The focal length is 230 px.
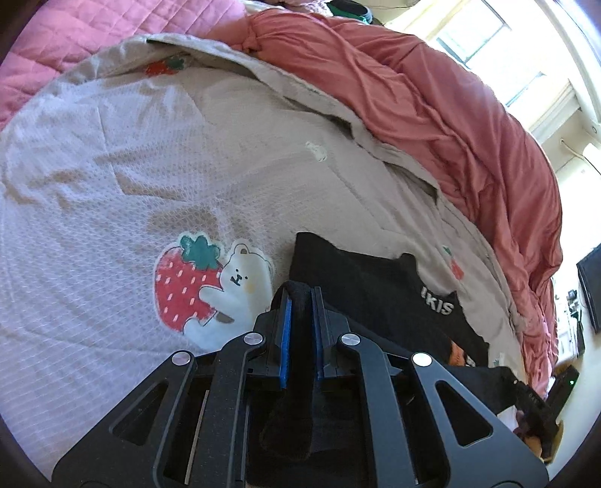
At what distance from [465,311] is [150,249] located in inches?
17.53

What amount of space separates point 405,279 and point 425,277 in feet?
0.23

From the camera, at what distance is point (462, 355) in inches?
9.25

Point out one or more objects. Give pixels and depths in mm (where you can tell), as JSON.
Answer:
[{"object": "small black garment", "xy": [368, 285], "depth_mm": 182}, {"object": "bright window", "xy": [488, 41]}, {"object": "rumpled coral duvet", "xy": [451, 124], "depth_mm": 383}, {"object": "beige bedspread", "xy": [113, 169], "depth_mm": 139}]

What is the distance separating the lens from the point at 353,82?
0.35 meters

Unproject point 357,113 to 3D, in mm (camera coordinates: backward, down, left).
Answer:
(-364, -227, -102)

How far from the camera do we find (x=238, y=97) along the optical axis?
25.2 cm

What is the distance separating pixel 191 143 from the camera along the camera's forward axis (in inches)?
7.54

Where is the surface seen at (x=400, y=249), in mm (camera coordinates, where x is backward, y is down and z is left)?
(-281, 12, -131)

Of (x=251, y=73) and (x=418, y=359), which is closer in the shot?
(x=418, y=359)

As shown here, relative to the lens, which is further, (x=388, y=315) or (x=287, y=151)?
(x=287, y=151)

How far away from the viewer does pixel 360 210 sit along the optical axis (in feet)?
0.90

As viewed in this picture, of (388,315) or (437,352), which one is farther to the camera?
(437,352)

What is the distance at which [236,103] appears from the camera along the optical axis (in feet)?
0.82

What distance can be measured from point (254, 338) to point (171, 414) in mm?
41

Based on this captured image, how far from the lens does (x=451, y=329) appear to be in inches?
10.22

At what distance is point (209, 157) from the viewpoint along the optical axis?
0.641 feet

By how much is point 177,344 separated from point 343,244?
0.578 feet
